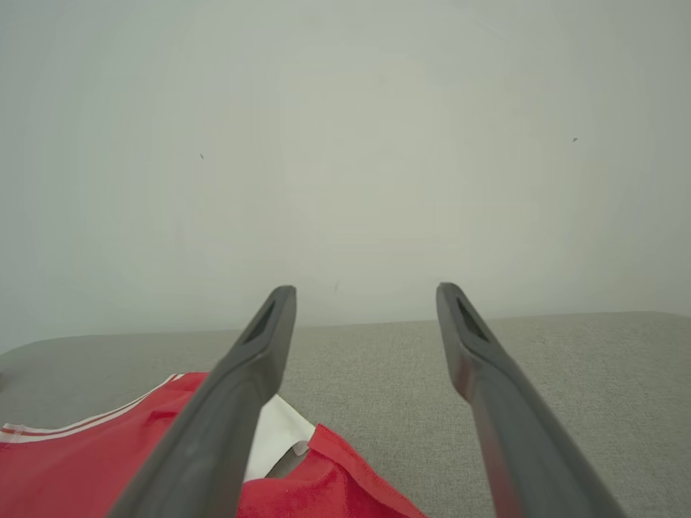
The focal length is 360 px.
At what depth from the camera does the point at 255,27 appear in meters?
0.531

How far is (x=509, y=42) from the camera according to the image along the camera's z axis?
458 mm

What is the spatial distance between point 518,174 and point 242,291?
50.8 cm

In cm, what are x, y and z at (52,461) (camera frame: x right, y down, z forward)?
(-23.2, 16.0, 27.6)

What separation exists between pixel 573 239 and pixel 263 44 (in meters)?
0.541

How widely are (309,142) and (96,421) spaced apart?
44.1 centimetres

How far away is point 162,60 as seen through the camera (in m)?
0.577

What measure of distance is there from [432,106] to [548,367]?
1.247 feet

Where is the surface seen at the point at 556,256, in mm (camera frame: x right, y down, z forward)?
(330, -5, 514)

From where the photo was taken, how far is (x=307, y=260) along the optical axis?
2.018ft

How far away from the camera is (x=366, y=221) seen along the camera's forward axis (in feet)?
1.878

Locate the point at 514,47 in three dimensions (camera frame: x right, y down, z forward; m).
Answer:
(0.224, -0.282, 0.458)

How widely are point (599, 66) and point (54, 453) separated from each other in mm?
728

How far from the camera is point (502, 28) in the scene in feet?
1.496

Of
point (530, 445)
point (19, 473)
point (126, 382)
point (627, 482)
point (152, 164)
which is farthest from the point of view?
point (152, 164)

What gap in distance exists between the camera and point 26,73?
0.639 m

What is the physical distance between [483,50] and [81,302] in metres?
0.869

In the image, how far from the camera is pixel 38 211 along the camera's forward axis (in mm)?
718

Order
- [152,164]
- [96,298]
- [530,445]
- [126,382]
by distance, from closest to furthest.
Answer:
[530,445] → [126,382] → [152,164] → [96,298]

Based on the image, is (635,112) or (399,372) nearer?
(399,372)

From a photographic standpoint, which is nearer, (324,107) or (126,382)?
(126,382)

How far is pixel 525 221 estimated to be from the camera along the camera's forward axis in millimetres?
512

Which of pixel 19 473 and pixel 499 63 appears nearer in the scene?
pixel 19 473
